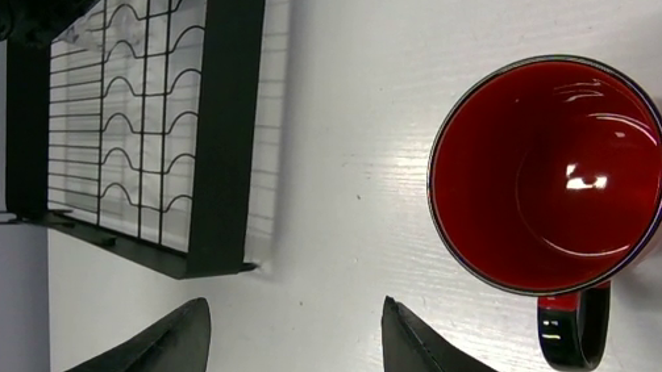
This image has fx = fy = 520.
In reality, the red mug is 8.2 cm wide.
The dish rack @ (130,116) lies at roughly 50.7 cm from the camera.
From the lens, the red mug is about 25.4 cm away.
